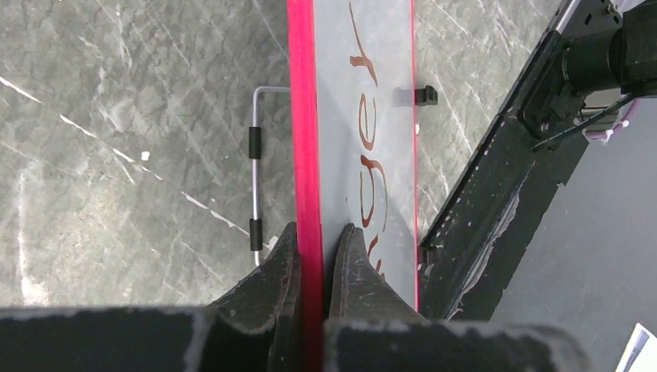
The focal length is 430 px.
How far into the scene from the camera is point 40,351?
38 millimetres

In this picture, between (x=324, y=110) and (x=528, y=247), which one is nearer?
(x=324, y=110)

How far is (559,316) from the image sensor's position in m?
0.506

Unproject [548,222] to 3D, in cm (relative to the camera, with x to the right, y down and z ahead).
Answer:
(26.0, 4.4, 48.9)

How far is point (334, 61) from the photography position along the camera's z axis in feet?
0.440

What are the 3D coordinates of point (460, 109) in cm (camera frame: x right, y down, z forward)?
(13.7, -7.9, 43.5)

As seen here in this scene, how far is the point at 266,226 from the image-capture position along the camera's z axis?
36.7 centimetres

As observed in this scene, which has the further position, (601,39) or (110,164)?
(601,39)

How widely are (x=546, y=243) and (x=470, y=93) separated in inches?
8.03

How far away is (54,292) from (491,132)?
1.390 ft

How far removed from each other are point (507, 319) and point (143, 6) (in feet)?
1.549

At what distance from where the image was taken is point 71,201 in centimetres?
31.1

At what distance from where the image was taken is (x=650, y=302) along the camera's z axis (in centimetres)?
57.8

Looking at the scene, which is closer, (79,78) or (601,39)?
(79,78)

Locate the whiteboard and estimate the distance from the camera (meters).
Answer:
(362, 5), 0.177 meters

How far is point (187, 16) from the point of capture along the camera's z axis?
33.2cm

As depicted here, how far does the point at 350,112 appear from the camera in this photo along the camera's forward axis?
0.154 meters

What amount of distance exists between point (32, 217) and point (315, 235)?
0.279 metres
